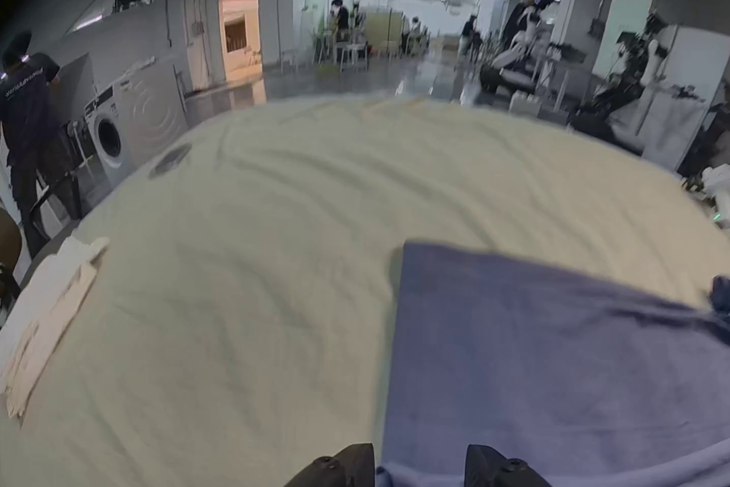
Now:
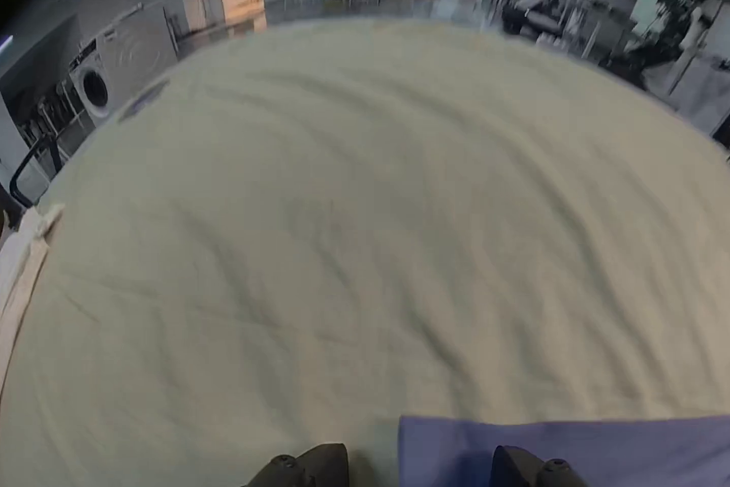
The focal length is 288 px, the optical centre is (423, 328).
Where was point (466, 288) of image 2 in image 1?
[422, 304]
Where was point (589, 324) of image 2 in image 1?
[506, 321]
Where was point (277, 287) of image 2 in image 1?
[308, 307]
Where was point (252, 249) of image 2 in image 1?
[291, 286]
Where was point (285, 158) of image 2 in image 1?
[307, 231]
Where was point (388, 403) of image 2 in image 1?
[375, 365]
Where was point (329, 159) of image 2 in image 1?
[337, 233]
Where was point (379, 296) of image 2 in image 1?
[370, 310]
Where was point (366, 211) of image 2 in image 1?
[361, 265]
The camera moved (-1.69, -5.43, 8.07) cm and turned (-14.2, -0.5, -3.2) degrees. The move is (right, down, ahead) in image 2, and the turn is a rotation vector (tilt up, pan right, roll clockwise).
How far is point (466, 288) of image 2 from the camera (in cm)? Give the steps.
Same point in image 1: (422, 304)
Lens distortion: small
Without the rotation = (422, 304) rotated by (14.2, 0.5, 3.2) degrees = (428, 229)
Shift in y = 229 − 288 = -59 px
Pixels from centre = 229 − 328 = -99 px
Depth = (focal length × move down − pixels from centre × move ahead) ÷ shift = (288 × (-5.43) − (-99) × 8.07) ÷ (-59) = (-1563.84 − (-798.93)) ÷ (-59) = -764.91 ÷ (-59) = 13.0 cm
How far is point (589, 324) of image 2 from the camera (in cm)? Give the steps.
Same point in image 1: (506, 321)
Lens distortion: too large to triangulate
Depth ≈ 13.5 cm
